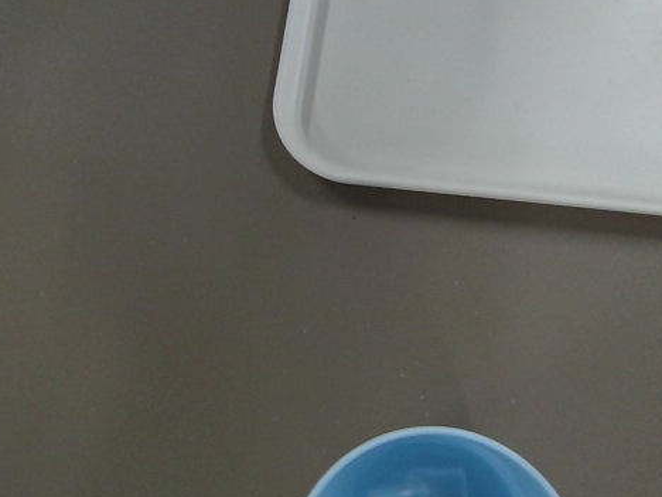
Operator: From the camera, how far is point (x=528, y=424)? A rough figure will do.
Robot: Looks like 25 centimeters.
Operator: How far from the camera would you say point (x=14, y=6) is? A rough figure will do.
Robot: The depth is 31 centimeters.
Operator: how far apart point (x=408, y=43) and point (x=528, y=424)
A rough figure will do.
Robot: Approximately 17 centimeters.
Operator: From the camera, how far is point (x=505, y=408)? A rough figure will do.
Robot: Depth: 25 centimeters.
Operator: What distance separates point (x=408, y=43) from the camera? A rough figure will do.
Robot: 28 centimeters.
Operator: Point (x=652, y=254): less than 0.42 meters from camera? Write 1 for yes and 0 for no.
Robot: 1
